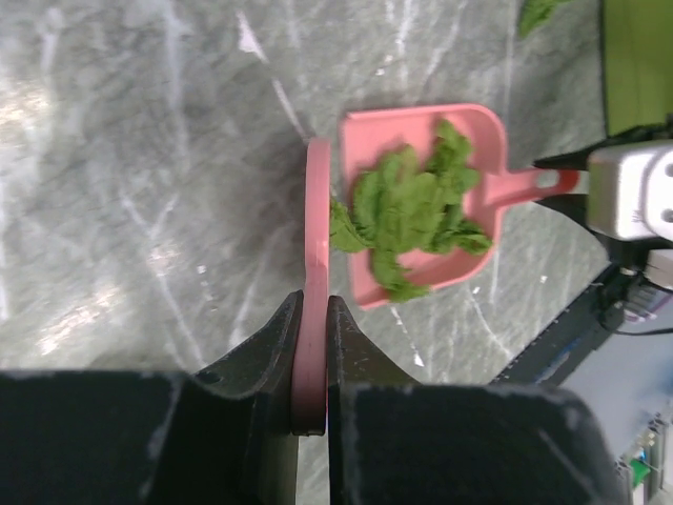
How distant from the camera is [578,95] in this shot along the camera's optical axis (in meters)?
0.38

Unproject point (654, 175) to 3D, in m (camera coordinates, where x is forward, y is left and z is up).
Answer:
(0.174, -0.137, 0.034)

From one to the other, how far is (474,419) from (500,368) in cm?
48.5

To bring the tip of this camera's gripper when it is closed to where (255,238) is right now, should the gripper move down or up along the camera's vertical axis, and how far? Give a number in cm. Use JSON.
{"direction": "up", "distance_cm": 2.9}

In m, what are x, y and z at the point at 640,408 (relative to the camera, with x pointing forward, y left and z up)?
(0.756, -0.568, -0.285)

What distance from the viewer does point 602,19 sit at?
362 millimetres

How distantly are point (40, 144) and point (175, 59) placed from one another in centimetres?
7.8

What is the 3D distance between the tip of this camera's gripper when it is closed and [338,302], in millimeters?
23

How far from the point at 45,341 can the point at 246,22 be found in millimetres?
208

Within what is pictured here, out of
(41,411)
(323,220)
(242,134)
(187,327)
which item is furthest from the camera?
(187,327)

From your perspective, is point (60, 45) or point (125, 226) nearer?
point (60, 45)

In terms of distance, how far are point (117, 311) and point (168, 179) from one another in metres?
0.08

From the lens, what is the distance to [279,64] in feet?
0.79

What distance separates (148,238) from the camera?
23.6 cm

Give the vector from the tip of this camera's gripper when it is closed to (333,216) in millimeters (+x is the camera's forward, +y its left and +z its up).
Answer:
(126, -5, 44)

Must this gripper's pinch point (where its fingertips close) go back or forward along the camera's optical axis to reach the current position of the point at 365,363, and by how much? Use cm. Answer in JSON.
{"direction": "back", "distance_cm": 6.7}

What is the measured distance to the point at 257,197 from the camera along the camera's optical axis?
26.0 cm

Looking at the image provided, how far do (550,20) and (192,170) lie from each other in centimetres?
31.0

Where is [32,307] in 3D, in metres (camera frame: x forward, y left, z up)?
(0.218, 0.162, -0.028)

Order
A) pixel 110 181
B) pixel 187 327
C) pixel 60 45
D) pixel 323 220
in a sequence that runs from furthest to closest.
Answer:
pixel 187 327 → pixel 110 181 → pixel 60 45 → pixel 323 220

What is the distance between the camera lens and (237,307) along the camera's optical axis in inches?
10.96

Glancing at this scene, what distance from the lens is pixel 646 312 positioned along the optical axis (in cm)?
60.4

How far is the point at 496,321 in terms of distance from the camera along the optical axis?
0.43 m

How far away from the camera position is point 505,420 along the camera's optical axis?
1.28 inches

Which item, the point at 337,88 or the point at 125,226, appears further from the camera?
the point at 337,88

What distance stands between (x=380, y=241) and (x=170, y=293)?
14.5cm

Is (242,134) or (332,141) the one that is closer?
(242,134)
